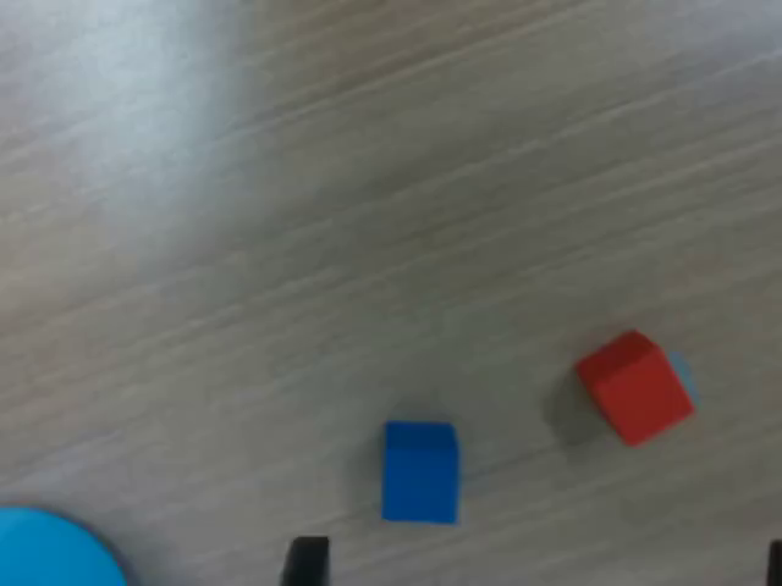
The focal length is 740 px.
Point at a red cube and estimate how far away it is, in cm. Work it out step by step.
Pixel: (634, 386)
Endpoints: (607, 343), (663, 429)
Size in pixels = sqrt((663 - 607)^2 + (429 - 343)^2) = 103 px
Real size ≈ 3.5 cm
Distance = focal length * real size / size in pixels = 740 * 3.5 / 103 = 25.1 cm
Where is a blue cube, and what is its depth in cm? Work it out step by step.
Pixel: (418, 471)
Endpoints: (419, 521), (422, 422)
Size in pixels = sqrt((422 - 419)^2 + (521 - 422)^2) = 99 px
Real size ≈ 3.5 cm
Distance = focal length * real size / size in pixels = 740 * 3.5 / 99 = 26.2 cm
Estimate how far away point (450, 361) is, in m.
0.27
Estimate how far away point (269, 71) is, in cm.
25.0
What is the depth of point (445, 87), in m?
0.25
